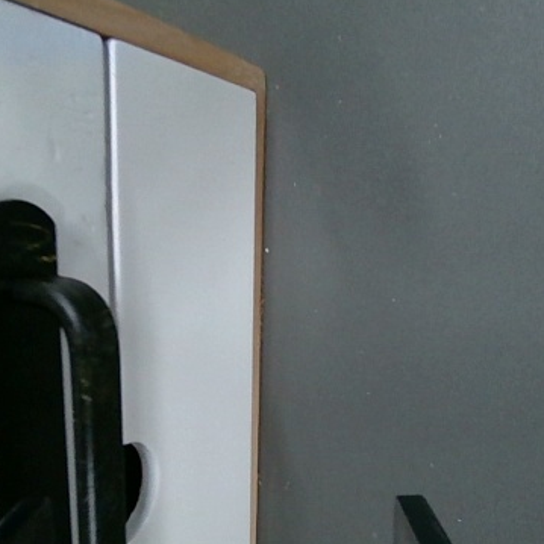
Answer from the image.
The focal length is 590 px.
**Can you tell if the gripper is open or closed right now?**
I can't tell for sure, because not enough of the gripper is clearly visible.

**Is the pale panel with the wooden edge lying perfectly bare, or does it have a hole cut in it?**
It has a rounded hole cut in it, partly hidden behind a black part.

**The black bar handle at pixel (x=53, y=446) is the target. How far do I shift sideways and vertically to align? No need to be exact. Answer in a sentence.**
Depth aside, aligning with the black bar handle at pixel (x=53, y=446) needs a move of 5 cm to the left and 2 cm up.

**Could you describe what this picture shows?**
A whitish panel with a groove and a brown wood-like edge sits against a speckled dark grey surface, with a curved black bar at the left and a small black tip at the bottom.

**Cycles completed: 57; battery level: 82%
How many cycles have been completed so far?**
57 cycles

